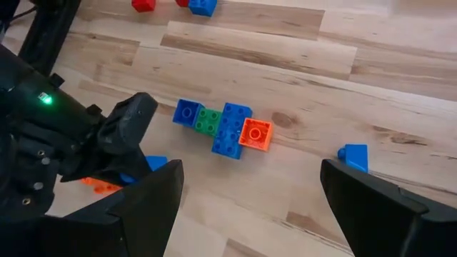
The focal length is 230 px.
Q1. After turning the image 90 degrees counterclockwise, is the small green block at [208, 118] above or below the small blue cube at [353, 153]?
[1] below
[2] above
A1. [1]

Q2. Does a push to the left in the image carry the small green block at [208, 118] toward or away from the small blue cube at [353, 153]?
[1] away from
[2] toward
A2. [1]

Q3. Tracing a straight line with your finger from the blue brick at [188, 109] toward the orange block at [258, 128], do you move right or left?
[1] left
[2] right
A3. [2]

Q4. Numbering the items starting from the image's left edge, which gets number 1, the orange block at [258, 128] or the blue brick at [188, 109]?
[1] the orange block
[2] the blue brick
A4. [2]

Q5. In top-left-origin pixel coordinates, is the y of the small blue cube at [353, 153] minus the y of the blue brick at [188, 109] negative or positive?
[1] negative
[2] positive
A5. [2]

